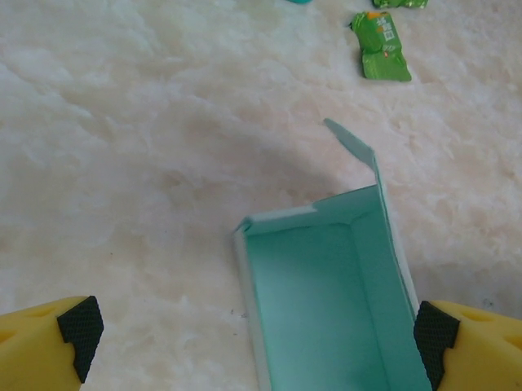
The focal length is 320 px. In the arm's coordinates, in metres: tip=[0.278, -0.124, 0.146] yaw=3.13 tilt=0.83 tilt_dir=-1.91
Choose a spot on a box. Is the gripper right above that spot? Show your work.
Box: at (327, 285)
Spot straight below the gripper: (190, 308)
Offset right in the image: about 0.104 m
Offset up in the image: about 0.018 m
Image right, in the arm's axes = (cos(yaw), sin(yaw)) = (cos(3.13), sin(3.13)) = (-1.000, 0.012)
Image up, in the arm's axes = (-sin(yaw), cos(yaw)) = (-0.012, -1.000)
Move = offset right * image right + offset up * image up = 0.104 * (-1.000, 0.012) + 0.018 * (-0.012, -1.000) = (-0.104, -0.017) m
Goal = tip + move = (0.278, -0.124) + (-0.104, -0.017) = (0.174, -0.141) m
Length of the move = sqrt((-0.104)^2 + (-0.017)^2) = 0.105 m
Lined up (within 0.02 m)? 0.105 >= 0.02, so no
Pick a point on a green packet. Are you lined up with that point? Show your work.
Green packet: at (373, 28)
Spot straight below the gripper: (190, 308)
Offset right in the image: about 0.160 m
Offset up in the image: about 0.272 m
Image right, in the arm's axes = (cos(yaw), sin(yaw)) = (cos(3.13), sin(3.13)) = (-1.000, 0.012)
Image up, in the arm's axes = (-sin(yaw), cos(yaw)) = (-0.012, -1.000)
Move = offset right * image right + offset up * image up = 0.160 * (-1.000, 0.012) + 0.272 * (-0.012, -1.000) = (-0.163, -0.270) m
Goal = tip + move = (0.278, -0.124) + (-0.163, -0.270) = (0.115, -0.394) m
Length of the move = sqrt((-0.163)^2 + (-0.270)^2) = 0.315 m
Lined up (within 0.02 m)? 0.315 >= 0.02, so no
